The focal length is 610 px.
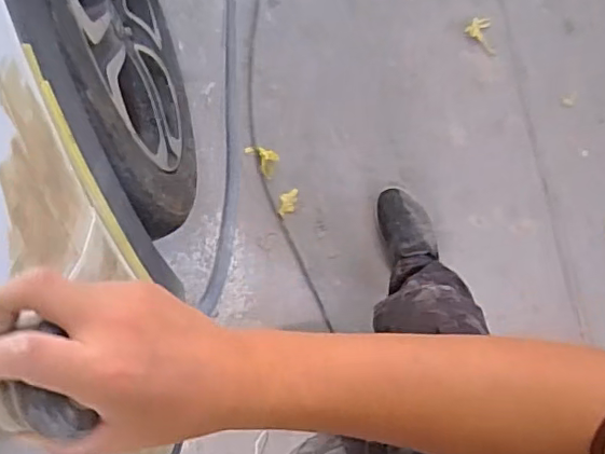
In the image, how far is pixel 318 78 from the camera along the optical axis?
1.196 meters

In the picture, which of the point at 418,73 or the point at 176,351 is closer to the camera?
the point at 176,351

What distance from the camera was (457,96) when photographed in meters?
1.194

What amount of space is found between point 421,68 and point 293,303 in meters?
0.529

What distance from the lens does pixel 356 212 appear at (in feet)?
3.940

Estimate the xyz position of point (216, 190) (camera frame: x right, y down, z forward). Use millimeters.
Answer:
(-169, -72, 1192)

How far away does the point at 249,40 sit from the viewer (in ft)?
3.896

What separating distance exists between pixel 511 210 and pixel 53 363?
1092 mm

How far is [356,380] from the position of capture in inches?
13.30

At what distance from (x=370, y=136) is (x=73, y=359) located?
0.991 metres

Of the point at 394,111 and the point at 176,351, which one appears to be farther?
the point at 394,111

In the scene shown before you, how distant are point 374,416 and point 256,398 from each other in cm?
6.7

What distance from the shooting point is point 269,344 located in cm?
35.2

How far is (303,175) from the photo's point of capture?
47.47 inches

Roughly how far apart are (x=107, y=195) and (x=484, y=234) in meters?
0.877

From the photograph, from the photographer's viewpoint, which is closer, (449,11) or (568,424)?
(568,424)

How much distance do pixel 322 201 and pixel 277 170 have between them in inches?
4.33

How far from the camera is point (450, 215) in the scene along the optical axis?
122.7cm

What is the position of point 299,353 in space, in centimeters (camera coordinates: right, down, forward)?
(-0.2, 7.3, 34.9)

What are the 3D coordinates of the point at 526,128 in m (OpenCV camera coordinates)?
(0.449, -0.196, 1.214)

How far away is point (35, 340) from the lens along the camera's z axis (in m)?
0.288
